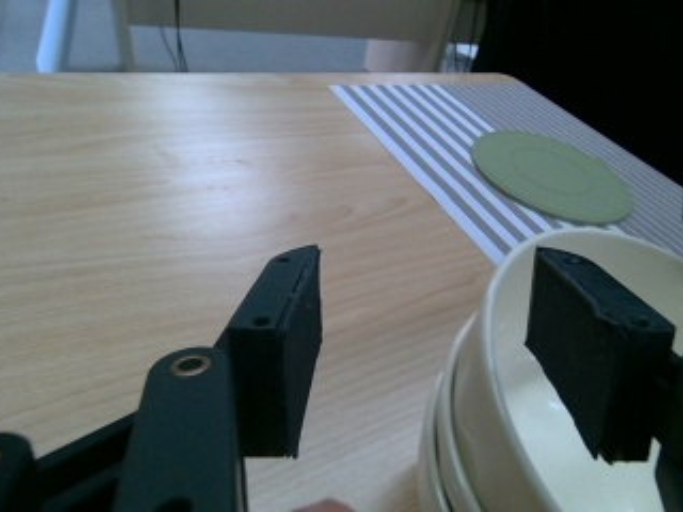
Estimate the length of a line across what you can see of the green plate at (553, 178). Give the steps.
Physical span ≈ 15.8 cm
Edge pixels: (472, 150), (630, 202)
Apparent span = √((630 − 472)² + (202 − 150)²) = 166 px
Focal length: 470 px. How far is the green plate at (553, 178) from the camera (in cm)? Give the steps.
Depth = focal length × physical span ÷ apparent span = 470 × 15.8 ÷ 166 = 44.7 cm
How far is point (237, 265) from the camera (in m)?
0.280
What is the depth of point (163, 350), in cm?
22.7
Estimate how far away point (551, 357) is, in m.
0.093
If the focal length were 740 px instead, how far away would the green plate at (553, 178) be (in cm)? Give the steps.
Depth = focal length × physical span ÷ apparent span = 740 × 15.8 ÷ 166 = 70.4 cm
